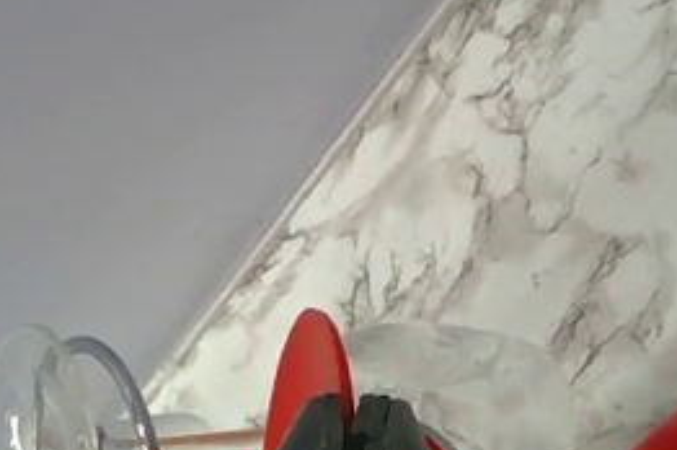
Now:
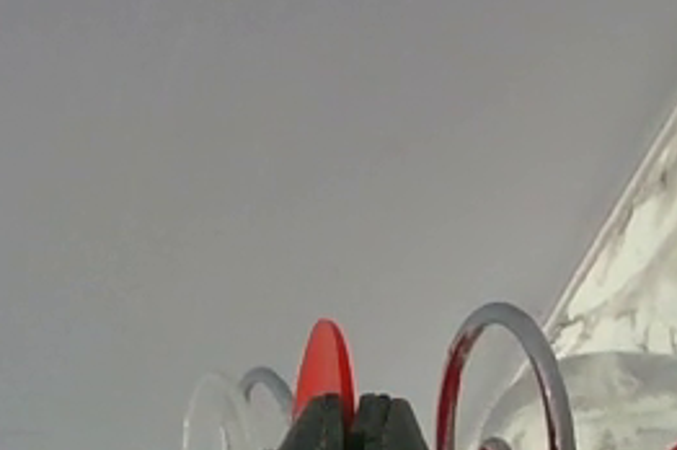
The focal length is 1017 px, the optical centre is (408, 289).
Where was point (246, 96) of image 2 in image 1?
out of view
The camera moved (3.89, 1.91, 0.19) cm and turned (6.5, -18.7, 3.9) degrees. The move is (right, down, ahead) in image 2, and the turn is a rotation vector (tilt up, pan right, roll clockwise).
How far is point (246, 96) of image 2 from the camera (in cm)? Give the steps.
Match in image 1: out of view, so can't triangulate
Depth: about 51.8 cm
